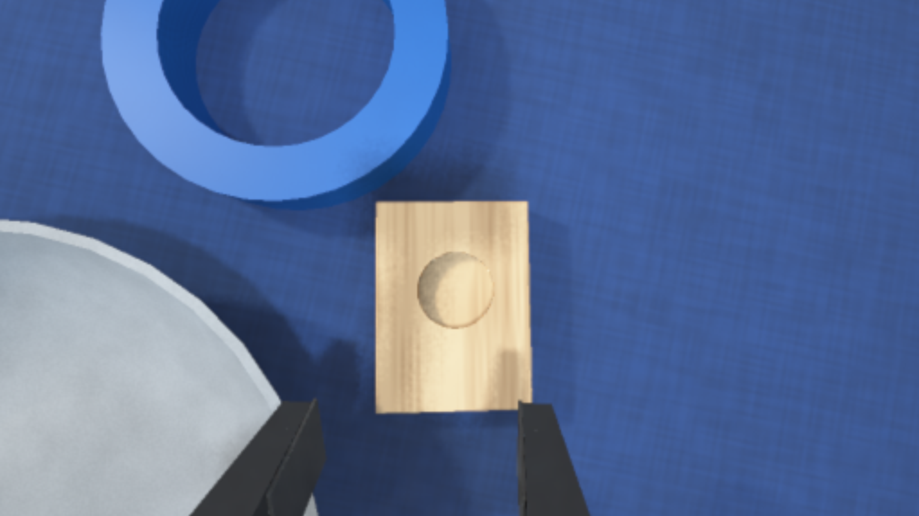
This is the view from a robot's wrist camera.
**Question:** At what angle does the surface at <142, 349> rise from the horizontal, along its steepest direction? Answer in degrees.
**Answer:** 32 deg.

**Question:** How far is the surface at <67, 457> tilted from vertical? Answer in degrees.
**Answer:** 90 deg.

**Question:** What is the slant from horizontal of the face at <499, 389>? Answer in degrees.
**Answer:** 0 deg.

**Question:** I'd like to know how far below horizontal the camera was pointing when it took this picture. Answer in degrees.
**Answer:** 87 deg.

